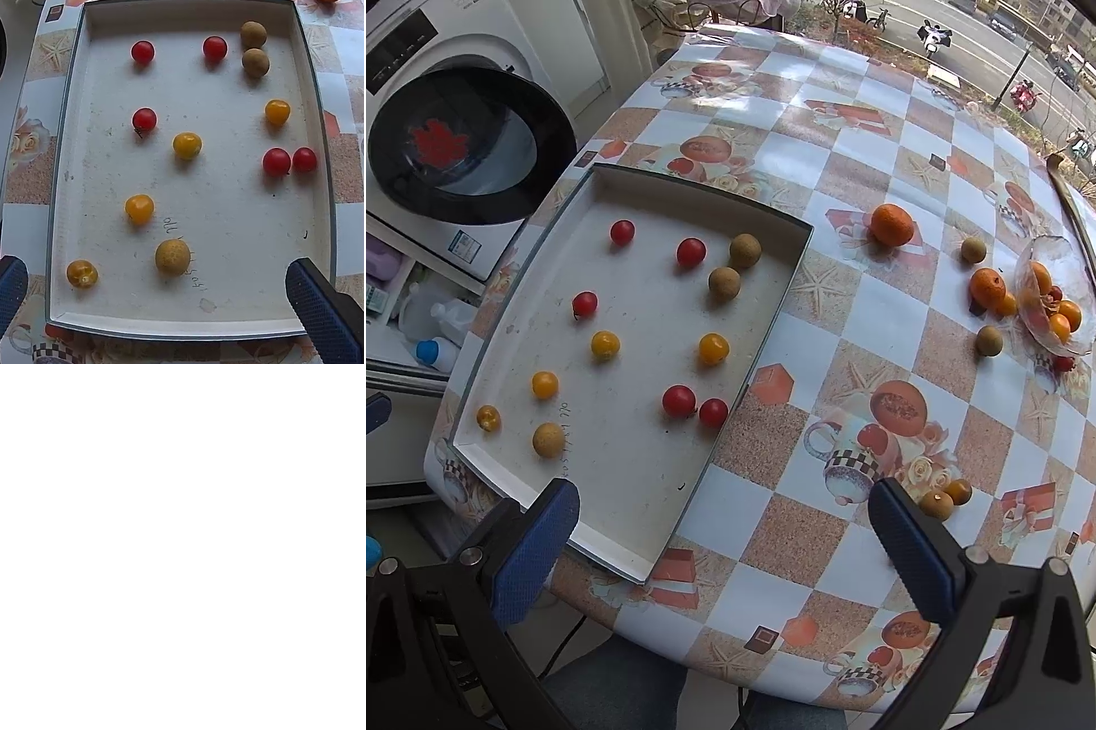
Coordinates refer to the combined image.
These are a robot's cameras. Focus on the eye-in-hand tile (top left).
Query: 0.06 m of clearance, enough for the longan at (172, 256)?
a. Yes
b. No
Result: a. Yes
Query: In the actual world, the white tray at (319, 127) is how far from the yellow tomato at (82, 274)?
a. 0.216 m
b. 0.459 m
c. 0.976 m
d. 2.075 m
Result: a. 0.216 m
